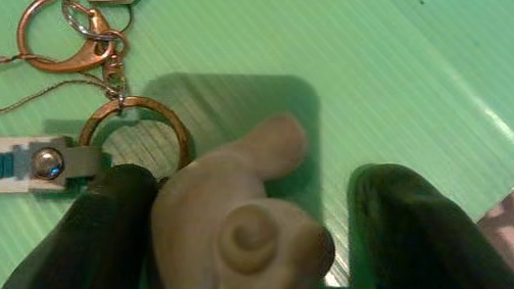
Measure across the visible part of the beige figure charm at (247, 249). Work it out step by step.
Physical size ~ 3.6 cm
Edges: (156, 273), (325, 230)
Apparent size = sqrt((325 - 156)**2 + (273 - 230)**2) = 174 px
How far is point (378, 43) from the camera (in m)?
0.115
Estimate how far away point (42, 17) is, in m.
0.123
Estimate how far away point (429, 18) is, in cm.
11.6
